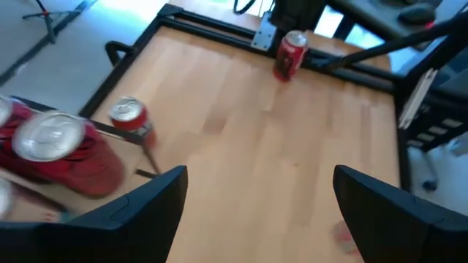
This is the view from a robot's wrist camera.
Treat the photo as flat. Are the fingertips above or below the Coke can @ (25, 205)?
above
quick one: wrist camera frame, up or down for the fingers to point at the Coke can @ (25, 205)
down
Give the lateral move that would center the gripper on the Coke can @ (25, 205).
left 0.182 meters
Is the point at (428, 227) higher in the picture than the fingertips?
no
